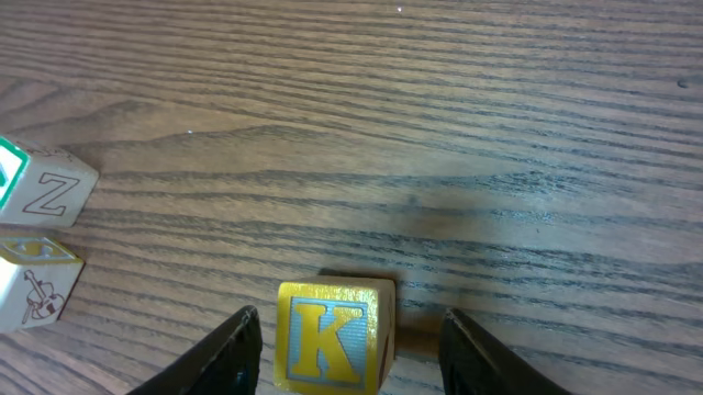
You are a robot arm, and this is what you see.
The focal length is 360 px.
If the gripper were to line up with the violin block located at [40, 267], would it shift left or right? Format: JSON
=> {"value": "left"}
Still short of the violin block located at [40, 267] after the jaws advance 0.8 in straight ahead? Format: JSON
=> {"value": true}
